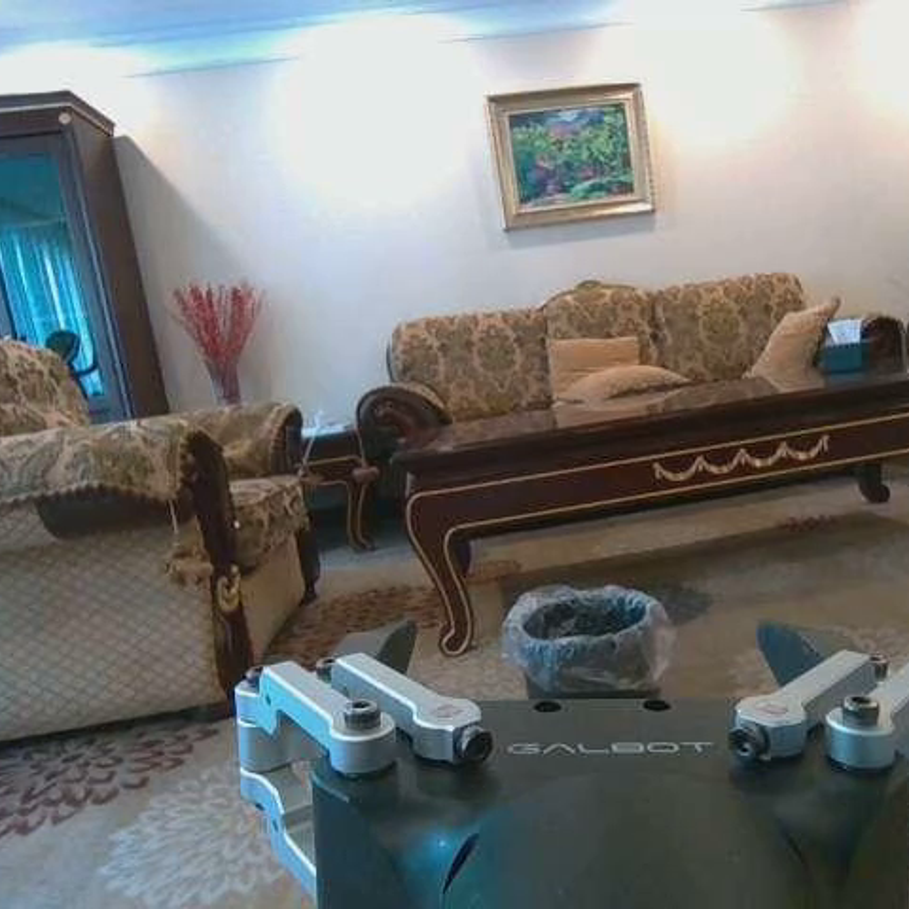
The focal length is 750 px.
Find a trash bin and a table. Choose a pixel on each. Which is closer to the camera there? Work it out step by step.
Trash bin: pixel (588, 639), depth ~ 109.9 cm
Table: pixel (733, 455), depth ~ 185.8 cm
Depths: 109.9 < 185.8
Closer: trash bin
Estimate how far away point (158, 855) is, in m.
1.166
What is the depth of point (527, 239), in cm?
384.3
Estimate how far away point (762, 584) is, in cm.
201.5
